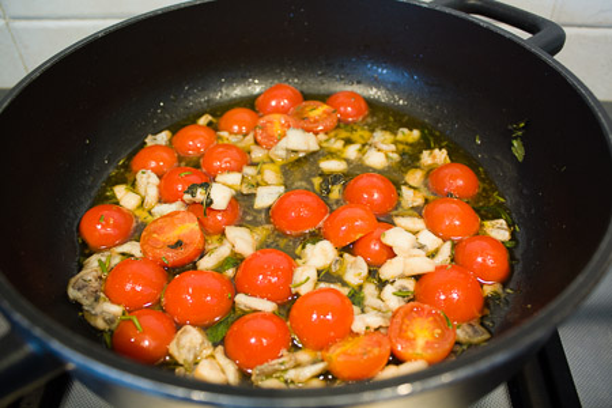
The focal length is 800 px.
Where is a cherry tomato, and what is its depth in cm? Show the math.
Position in the image: (199, 298)
Endpoints: (162, 302), (234, 293)
Apparent size = sqrt((234 - 162)^2 + (302 - 293)^2) = 73 px
Physical size ≈ 3.0 cm
Depth = focal length * physical size / apparent size = 800 * 3.0 / 73 = 32.9 cm
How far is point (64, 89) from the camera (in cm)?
37.2
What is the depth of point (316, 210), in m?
0.366
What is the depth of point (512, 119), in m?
0.394
